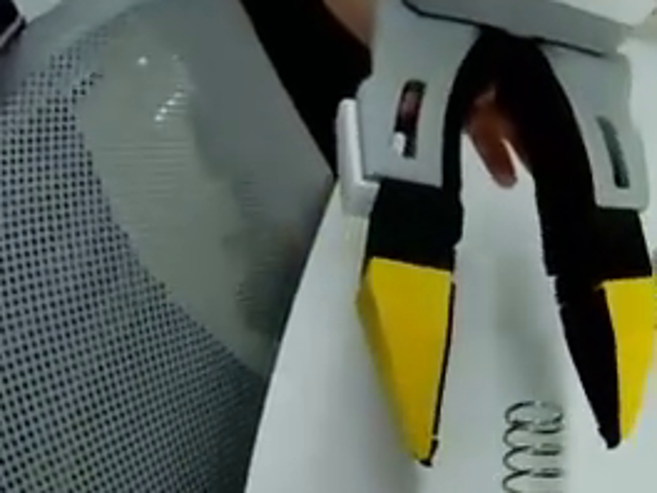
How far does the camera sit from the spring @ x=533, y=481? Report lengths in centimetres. Around 18.3 cm
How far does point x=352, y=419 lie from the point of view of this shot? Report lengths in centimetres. Around 21.8 cm
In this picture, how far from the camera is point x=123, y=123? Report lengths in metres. Around 0.220 m
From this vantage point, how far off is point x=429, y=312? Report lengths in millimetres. Around 124 mm
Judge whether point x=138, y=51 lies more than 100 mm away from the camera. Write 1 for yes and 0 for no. 1
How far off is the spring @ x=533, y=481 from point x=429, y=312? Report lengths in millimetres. Around 112 mm
